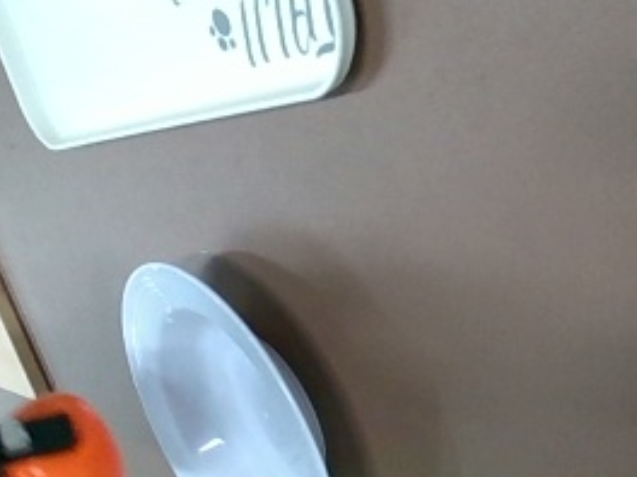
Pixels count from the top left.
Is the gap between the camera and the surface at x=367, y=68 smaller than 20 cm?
no
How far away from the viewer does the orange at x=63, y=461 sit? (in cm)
Approximately 54.1 cm.
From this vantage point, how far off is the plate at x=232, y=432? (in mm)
612 mm, roughly.
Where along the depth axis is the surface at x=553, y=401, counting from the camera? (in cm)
It's roughly 35.8 cm from the lens.
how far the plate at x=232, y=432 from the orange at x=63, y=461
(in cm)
Close to 11.2 cm.
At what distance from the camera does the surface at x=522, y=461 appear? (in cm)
Close to 38.8 cm.
